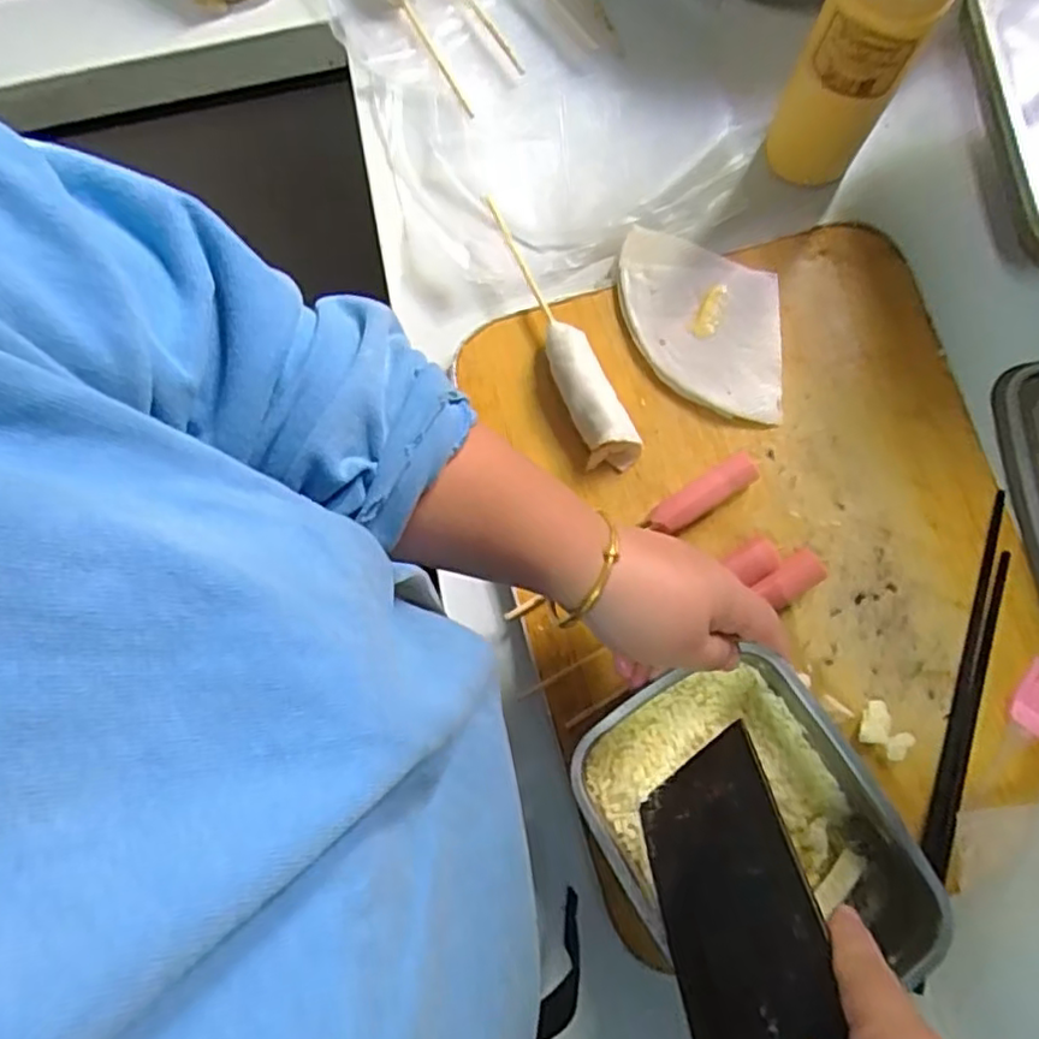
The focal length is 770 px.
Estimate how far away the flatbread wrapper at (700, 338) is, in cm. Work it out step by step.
Endpoints: (634, 227), (777, 425)
Real size ~ 14.8 cm
Apparent size = sqrt((777 - 634)**2 + (425 - 227)**2) = 244 px
Distance from the camera = focal length * real size / apparent size = 770 * 14.8 / 244 = 46.7 cm
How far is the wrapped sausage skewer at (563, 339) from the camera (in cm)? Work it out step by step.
Endpoints: (488, 195), (599, 465)
Real size ~ 17.6 cm
Apparent size = sqrt((599 - 488)**2 + (465 - 195)**2) = 292 px
Distance from the camera = focal length * real size / apparent size = 770 * 17.6 / 292 = 46.4 cm
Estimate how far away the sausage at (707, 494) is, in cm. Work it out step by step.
Endpoints: (651, 529), (754, 461)
Real size ~ 7.3 cm
Apparent size = sqrt((754 - 651)**2 + (529 - 461)**2) = 123 px
Distance from the camera = focal length * real size / apparent size = 770 * 7.3 / 123 = 45.7 cm
